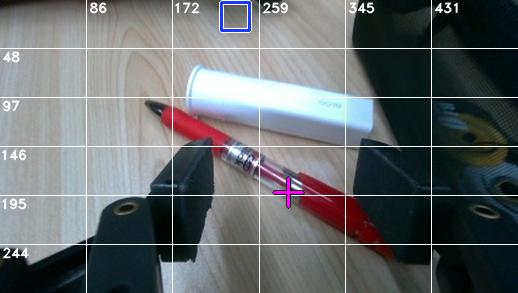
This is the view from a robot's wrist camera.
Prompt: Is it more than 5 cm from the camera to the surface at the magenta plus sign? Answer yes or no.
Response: Yes

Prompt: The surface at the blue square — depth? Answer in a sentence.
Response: That's 19.8 cm.

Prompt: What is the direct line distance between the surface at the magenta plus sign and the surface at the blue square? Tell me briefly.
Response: Estimated: 14.5 cm.

